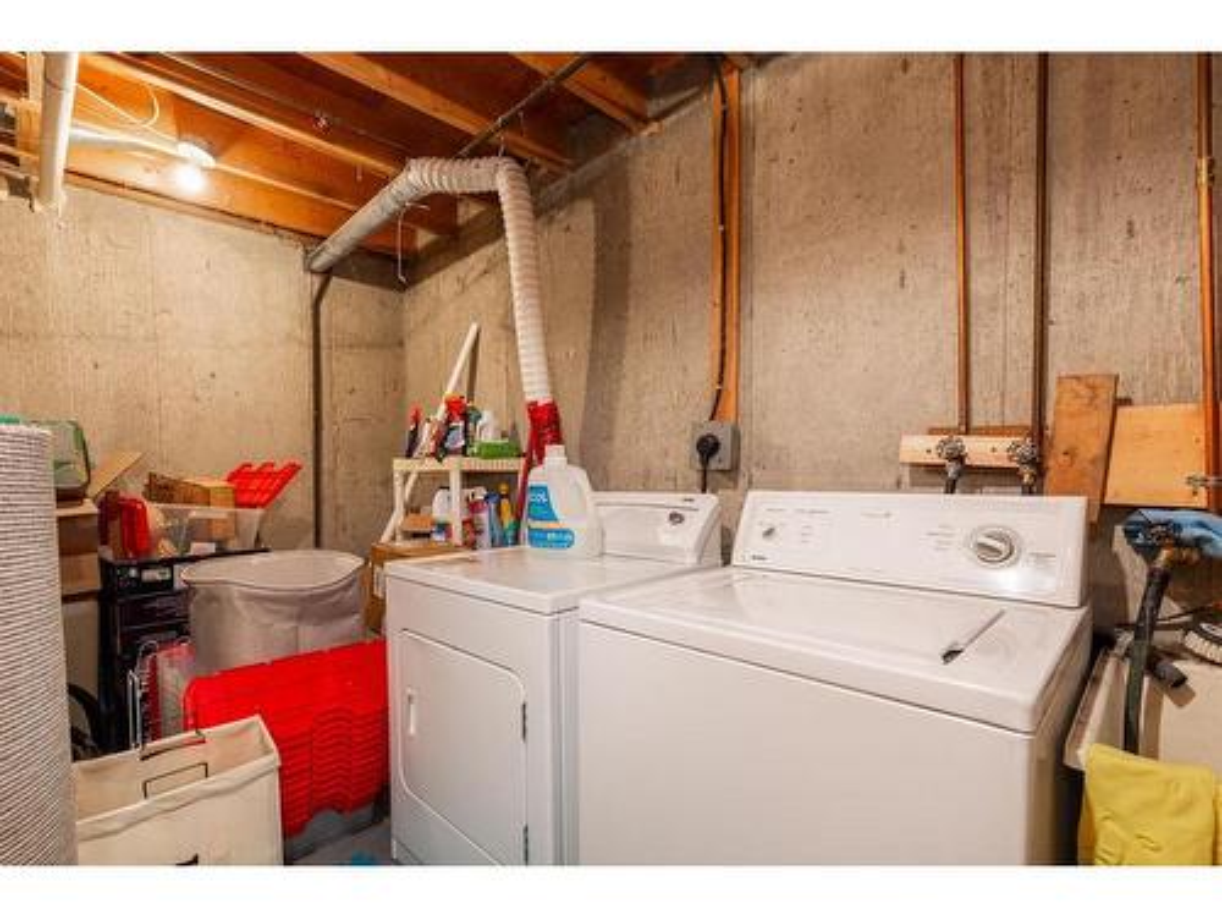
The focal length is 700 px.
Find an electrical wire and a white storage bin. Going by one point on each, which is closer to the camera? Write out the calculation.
Electrical wire: pixel (719, 231), depth ≈ 180.7 cm
White storage bin: pixel (184, 800), depth ≈ 129.1 cm
Comparison: 129.1 < 180.7
Closer to the camera: white storage bin
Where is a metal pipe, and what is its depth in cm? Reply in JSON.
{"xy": [1042, 260], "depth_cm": 133.4}
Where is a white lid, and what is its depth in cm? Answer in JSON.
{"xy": [863, 637], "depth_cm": 95.6}
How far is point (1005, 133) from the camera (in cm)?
138.0
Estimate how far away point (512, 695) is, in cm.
120.8
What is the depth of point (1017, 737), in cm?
77.7
